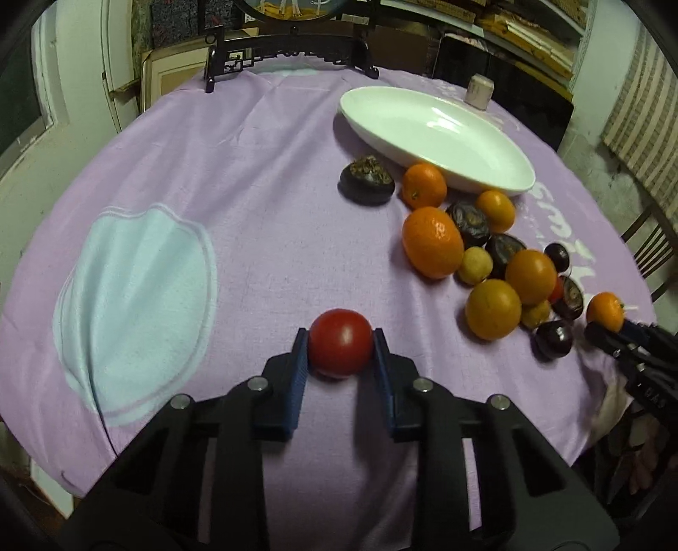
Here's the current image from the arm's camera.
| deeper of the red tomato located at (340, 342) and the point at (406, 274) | The point at (406, 274) |
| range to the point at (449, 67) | 2.222 m |
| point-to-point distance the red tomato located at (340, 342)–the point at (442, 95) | 0.651 m |
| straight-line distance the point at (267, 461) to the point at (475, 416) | 0.085 m |
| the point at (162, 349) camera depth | 0.107 m |
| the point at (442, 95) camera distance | 0.497 m |
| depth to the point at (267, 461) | 0.086 m |
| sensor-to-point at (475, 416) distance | 0.066 m |
